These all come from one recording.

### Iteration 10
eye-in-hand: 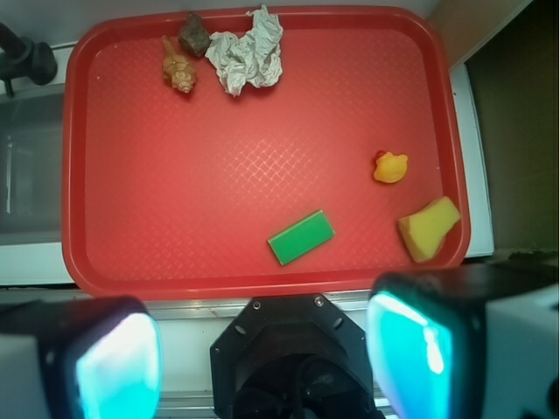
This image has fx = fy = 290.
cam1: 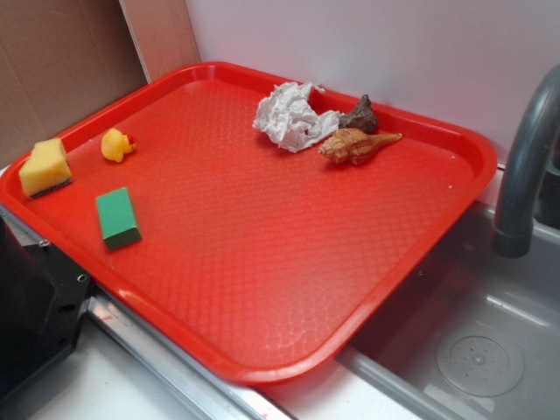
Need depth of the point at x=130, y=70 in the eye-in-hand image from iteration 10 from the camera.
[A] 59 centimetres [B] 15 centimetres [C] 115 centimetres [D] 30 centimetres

[D]


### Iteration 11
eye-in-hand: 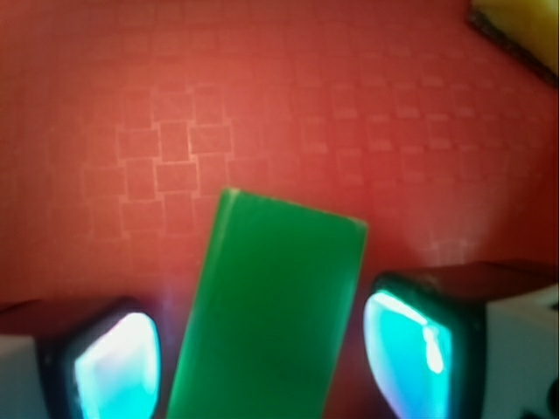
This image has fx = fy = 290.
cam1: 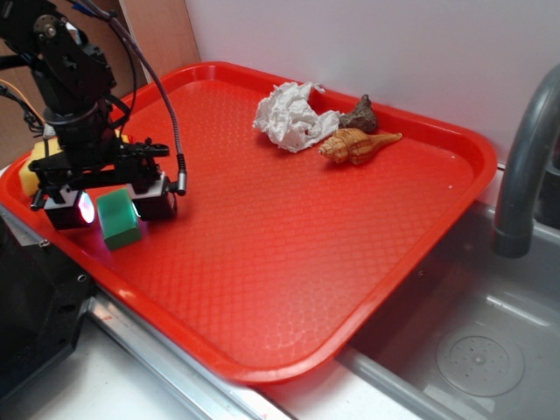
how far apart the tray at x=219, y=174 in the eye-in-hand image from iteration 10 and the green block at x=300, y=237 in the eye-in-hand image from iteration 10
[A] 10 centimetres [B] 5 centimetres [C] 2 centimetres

[A]

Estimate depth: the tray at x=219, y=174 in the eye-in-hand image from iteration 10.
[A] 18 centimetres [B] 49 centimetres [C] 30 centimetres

[C]

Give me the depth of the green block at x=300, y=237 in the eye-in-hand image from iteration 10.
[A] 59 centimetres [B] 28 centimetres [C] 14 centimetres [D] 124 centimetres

[B]

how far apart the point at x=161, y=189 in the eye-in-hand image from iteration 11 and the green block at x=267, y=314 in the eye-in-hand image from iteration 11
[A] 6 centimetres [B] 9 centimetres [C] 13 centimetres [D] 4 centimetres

[D]

